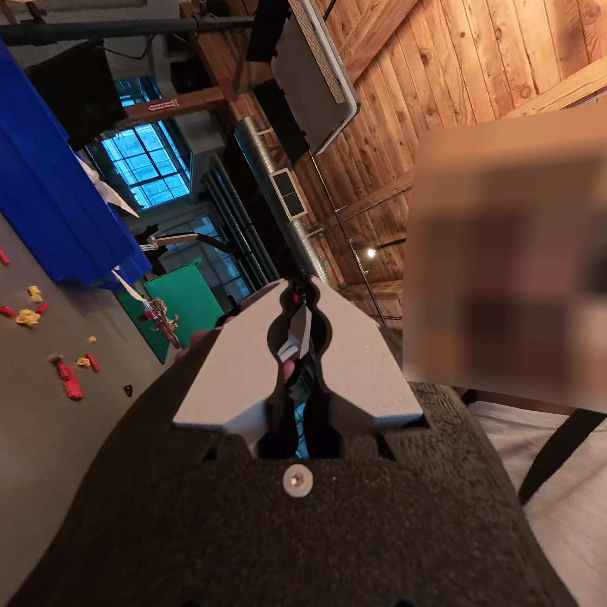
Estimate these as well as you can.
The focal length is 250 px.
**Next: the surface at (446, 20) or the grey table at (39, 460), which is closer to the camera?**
The grey table at (39, 460)

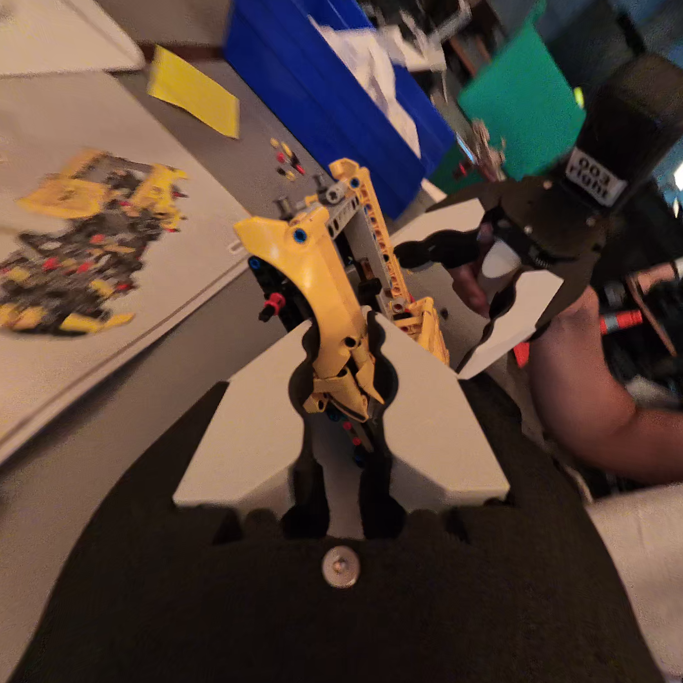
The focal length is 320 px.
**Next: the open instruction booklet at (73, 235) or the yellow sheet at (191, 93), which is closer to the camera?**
The open instruction booklet

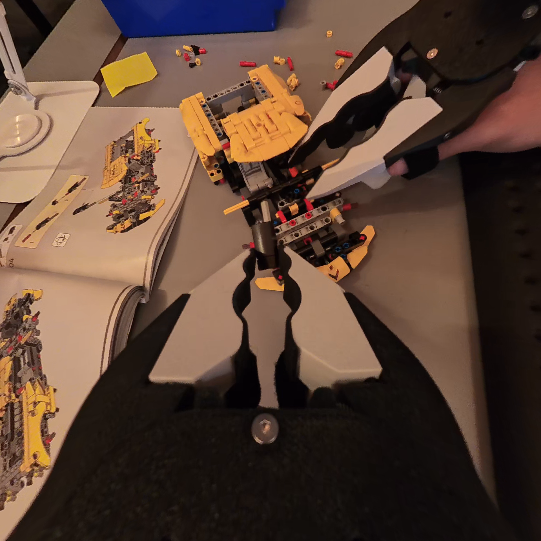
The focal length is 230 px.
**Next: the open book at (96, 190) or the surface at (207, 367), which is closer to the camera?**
The surface at (207, 367)

